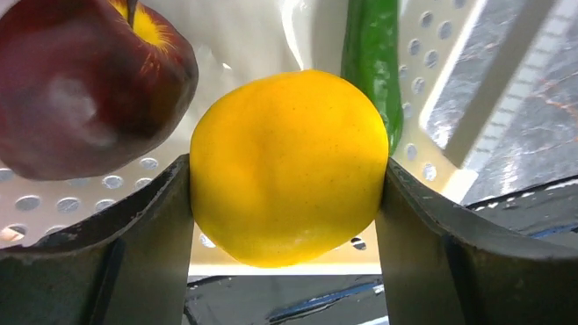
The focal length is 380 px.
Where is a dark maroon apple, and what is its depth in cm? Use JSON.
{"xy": [82, 85], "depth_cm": 12.1}
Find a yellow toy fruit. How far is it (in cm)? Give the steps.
Location: (289, 145)
Edge pixels: (191, 171), (385, 166)
Size in pixels = sqrt((385 - 191)**2 + (171 - 166)**2) = 194 px
Physical size ~ 6.2 cm
Distance = focal length * physical size / size in pixels = 380 * 6.2 / 194 = 12.1 cm
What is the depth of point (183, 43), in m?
0.15
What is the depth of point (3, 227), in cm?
14.3
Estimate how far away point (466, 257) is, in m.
0.07
